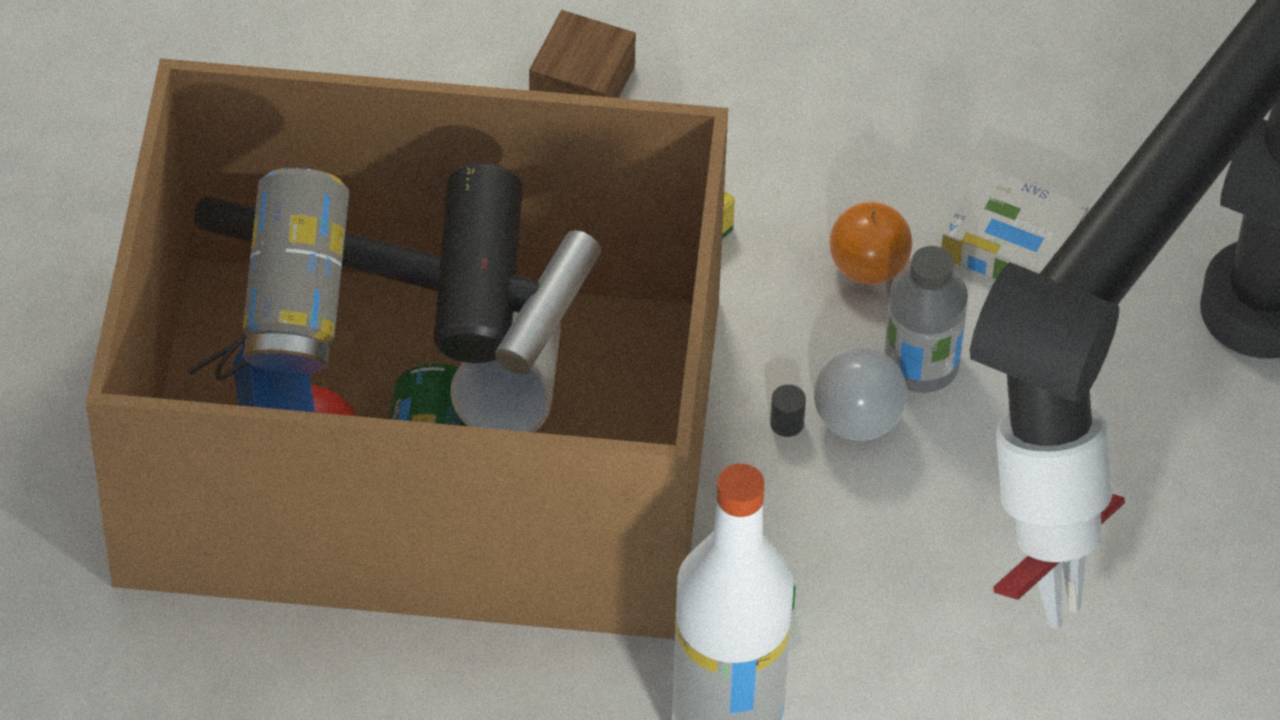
Checking: how far is the bottle at (733, 613) from my camera right now?
Answer: around 2.93 metres
Could you estimate how far the cap at (787, 410) is from the camera?
Answer: around 3.24 metres
Work out how far the spot at pixel (190, 445) is from the camera's viewpoint.
Answer: around 3.03 metres
From the camera's point of view, is the block at (584, 58) more than 2 metres away? True or false?
Answer: true
Estimate the distance from the camera to the can at (477, 261).
Answer: around 3.12 metres
